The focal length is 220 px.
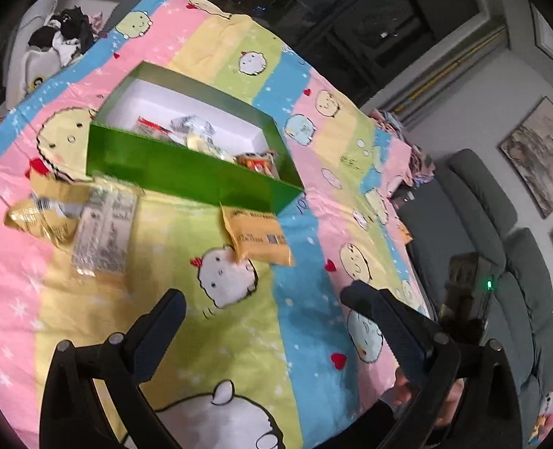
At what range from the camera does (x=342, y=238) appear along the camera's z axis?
44.1 cm

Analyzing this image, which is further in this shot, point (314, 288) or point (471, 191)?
point (471, 191)

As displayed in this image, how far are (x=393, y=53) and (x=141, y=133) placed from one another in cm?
162.7

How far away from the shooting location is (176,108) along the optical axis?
0.316 m

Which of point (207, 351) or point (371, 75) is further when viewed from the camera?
point (371, 75)

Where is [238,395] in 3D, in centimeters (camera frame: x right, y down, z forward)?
(-3.4, 14.7, 15.0)

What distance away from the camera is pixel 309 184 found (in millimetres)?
487

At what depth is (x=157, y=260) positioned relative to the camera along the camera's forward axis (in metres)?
0.188

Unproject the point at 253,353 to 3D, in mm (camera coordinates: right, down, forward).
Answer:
(-23, 124, 188)

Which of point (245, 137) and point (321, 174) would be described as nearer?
point (245, 137)

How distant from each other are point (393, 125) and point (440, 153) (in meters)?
0.696

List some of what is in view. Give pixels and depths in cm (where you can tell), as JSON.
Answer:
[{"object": "pale yellow packet", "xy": [104, 233], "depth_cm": 14.9}, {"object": "crumpled gold packet", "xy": [41, 217]}, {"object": "grey sofa", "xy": [498, 244]}, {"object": "orange packet", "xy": [259, 239], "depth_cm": 24.9}, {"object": "green box", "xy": [186, 172], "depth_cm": 21.6}]

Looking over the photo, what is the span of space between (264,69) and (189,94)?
28.8 centimetres

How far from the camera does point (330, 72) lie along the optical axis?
1.186m

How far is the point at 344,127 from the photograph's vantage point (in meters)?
0.682

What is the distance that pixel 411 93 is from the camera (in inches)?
43.18

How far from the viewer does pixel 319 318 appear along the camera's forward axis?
0.271 meters

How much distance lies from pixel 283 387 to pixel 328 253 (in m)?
0.245
